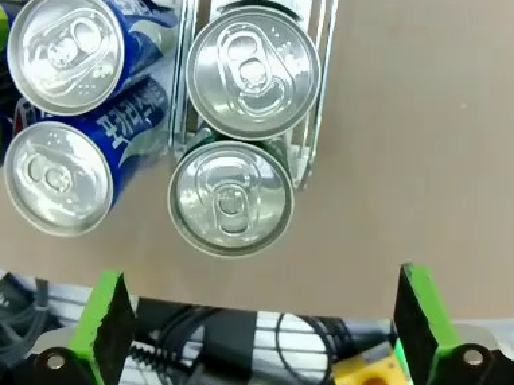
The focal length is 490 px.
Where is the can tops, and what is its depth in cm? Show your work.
Position in the image: (250, 72)
Opposite edges: (187, 72), (320, 72)
Size in the image = 320 − 187 = 133 px
Actual size ≈ 5.1 cm
Distance = focal length × actual size ÷ size in the image = 490 × 5.1 ÷ 133 = 18.8 cm
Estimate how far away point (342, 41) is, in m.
0.322
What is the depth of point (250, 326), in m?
0.526
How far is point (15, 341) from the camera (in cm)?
52.1
